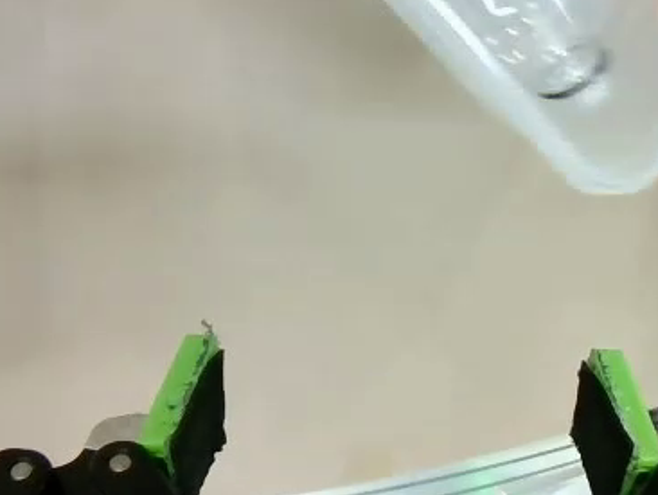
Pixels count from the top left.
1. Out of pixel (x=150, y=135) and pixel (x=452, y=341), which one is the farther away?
Pixel (x=452, y=341), it's more distant.
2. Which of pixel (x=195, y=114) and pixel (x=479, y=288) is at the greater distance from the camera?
That would be pixel (x=479, y=288).
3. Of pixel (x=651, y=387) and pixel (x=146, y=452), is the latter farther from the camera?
No.
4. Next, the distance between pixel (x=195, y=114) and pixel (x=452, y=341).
About 0.243 m.
